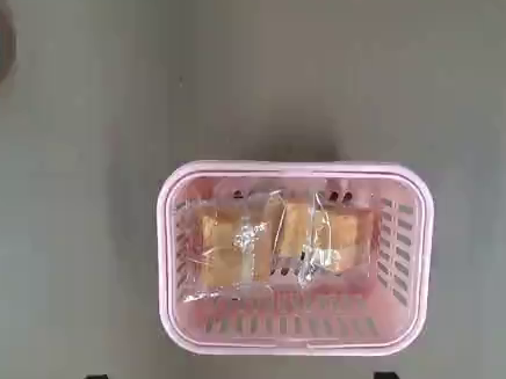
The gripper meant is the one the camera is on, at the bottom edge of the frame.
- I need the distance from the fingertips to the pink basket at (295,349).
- Approximately 31.3cm.
